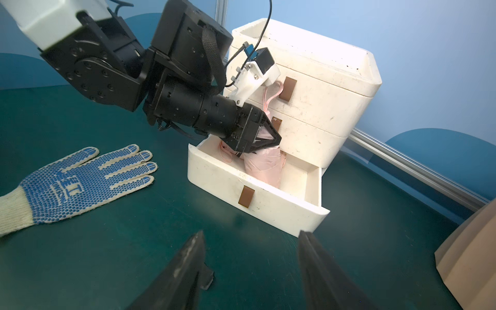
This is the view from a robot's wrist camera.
Query: How far from the tips of my gripper is the white three-drawer chest located at 322,80, in centimetres? Number only.
Result: 27.9
Query: Forward distance along the gripper's pointing direction, fingertips to the folded pink umbrella located at 264,169, in centimetres? Number only.
Result: 22.7
Query: Estimate how far the folded pink umbrella located at 264,169 sits to the left or right of the gripper tips. Measure in centimetres. Number only. Use signs: + is right.
Result: 3.2
